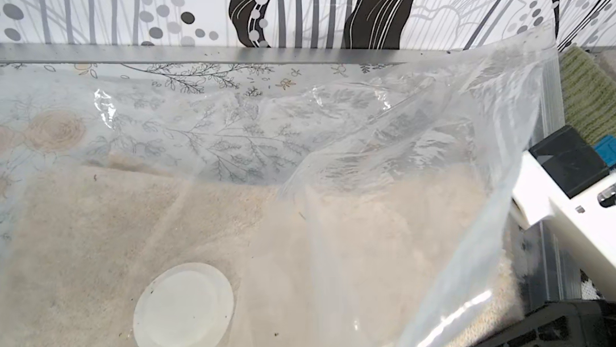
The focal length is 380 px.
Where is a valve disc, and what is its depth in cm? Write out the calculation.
Location: (183, 315)
Opposite edges: (151, 282), (215, 346)
Size in pixels = sqrt((215 - 151)^2 + (346 - 282)^2) = 91 px
Real size: about 6.0 cm
Distance = focal length * real size / size in pixels = 380 * 6.0 / 91 = 25.1 cm
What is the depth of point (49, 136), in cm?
29.9
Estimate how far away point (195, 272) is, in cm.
27.3
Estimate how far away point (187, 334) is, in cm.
25.3
